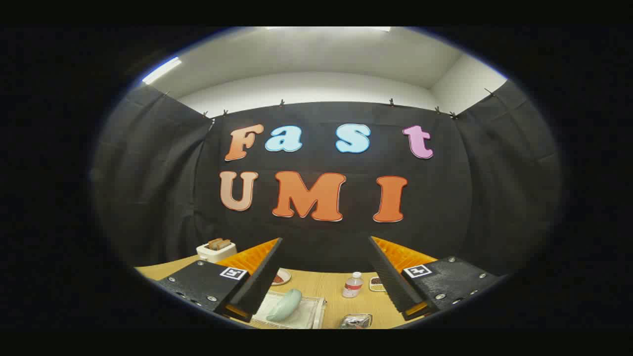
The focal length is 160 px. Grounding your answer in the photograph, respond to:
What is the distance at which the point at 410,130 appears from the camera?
0.767m

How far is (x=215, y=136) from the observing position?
36.25 inches

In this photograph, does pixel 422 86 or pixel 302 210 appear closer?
pixel 302 210

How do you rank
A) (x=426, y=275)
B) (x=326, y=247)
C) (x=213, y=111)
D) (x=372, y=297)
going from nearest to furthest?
(x=426, y=275) → (x=372, y=297) → (x=326, y=247) → (x=213, y=111)

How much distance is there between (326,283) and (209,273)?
2.494ft

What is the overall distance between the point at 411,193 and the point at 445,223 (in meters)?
0.303

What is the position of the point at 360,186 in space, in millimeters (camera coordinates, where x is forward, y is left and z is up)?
(752, -183, -12)

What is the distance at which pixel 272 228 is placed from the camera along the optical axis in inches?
30.55

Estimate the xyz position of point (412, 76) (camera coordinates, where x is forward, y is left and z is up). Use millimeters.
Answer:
(1125, -962, 1304)

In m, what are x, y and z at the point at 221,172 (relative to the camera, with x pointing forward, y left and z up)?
(0.867, 0.617, 0.083)

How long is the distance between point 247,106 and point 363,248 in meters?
1.509

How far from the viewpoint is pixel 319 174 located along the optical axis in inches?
30.78

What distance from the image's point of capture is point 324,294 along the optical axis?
53.9cm

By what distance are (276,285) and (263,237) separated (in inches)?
11.71

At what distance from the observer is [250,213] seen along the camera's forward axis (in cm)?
80.4

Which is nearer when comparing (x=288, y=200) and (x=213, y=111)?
(x=288, y=200)

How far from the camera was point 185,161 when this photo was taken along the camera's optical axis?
2.649 ft

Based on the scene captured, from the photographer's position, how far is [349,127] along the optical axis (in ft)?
2.637

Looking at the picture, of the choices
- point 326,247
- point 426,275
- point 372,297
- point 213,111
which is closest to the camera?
point 426,275

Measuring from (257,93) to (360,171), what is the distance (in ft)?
4.121

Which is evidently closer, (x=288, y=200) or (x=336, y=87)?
(x=288, y=200)

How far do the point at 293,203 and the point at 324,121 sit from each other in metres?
0.529

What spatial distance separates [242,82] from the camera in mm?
1232
